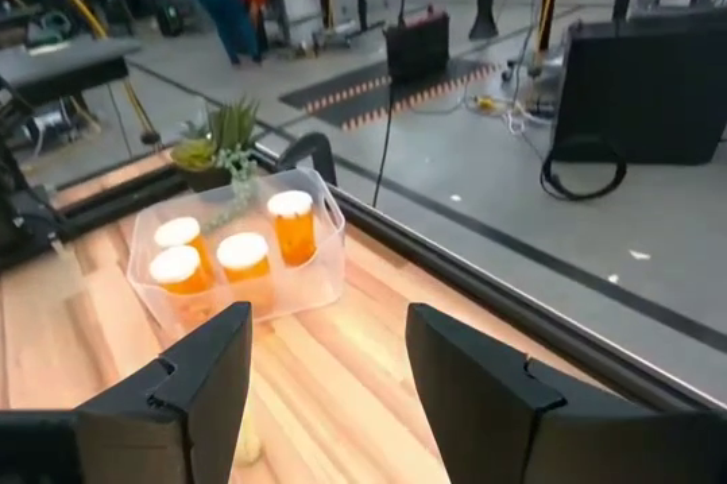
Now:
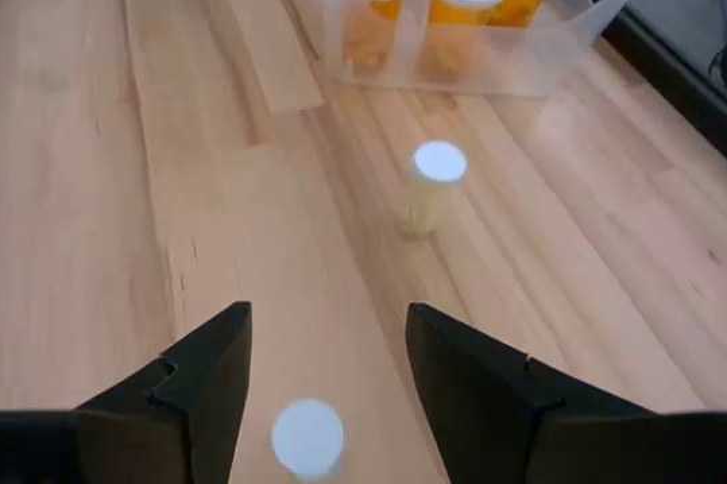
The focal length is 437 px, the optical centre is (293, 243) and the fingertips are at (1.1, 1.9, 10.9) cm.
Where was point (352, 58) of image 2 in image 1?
[181, 321]
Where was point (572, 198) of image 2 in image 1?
[370, 378]
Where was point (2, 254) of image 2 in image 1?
out of view
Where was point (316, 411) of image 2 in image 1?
out of view
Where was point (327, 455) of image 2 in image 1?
out of view
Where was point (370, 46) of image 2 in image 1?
[198, 305]
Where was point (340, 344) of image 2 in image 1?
out of view
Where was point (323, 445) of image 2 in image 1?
out of view
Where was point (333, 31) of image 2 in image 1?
[164, 306]
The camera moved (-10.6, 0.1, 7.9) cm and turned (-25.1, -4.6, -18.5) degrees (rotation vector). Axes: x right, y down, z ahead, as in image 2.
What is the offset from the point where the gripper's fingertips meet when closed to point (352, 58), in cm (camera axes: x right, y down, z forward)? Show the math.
In image 1: (181, 321)
Lens distortion: small
Without the rotation = (181, 321) rotated by (25.1, 4.6, 18.5) degrees = (227, 94)
Parallax in x = 227 - 352 = -125 px
Pixels from centre = 227 - 293 = -66 px
Depth = (focal length * move right - pixels from centre * move ahead) / parallax = (437 * (-10.6) - (-66) * 7.9) / (-125) = (-4632.2 - (-521.4)) / (-125) = -4110.8 / (-125) = 32.9 cm
Right of the camera = (x - centre x) * depth / focal length = (352 - 293) * 32.9 / 437 = 4.4 cm
Down from the camera = (y - centre y) * depth / focal length = (58 - 243) * 32.9 / 437 = -13.9 cm
From the fingertips = (right, down, depth) - fingertips = (4.4, -13.9, 32.9) - (1.1, 1.9, 10.9) = (3.3, -15.8, 22.0) cm
Between the fingers? no
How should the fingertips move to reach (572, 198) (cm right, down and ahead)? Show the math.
In image 1: (370, 378)
Lens distortion: small
Without the rotation = (370, 378) rotated by (25.1, 4.6, 18.5) degrees = (387, 208)
Parallax in x = 387 - 572 = -185 px
Pixels from centre = 387 - 293 = 94 px
Depth = (focal length * move right - pixels from centre * move ahead) / parallax = (437 * (-10.6) - 94 * 7.9) / (-185) = (-4632.2 - 742.6) / (-185) = -5374.8 / (-185) = 29.1 cm
Right of the camera ~ 18.8 cm
Down from the camera ~ -3.0 cm
From the fingertips = (right, down, depth) - fingertips = (18.8, -3.0, 29.1) - (1.1, 1.9, 10.9) = (17.7, -4.9, 18.2) cm
Between the fingers? no
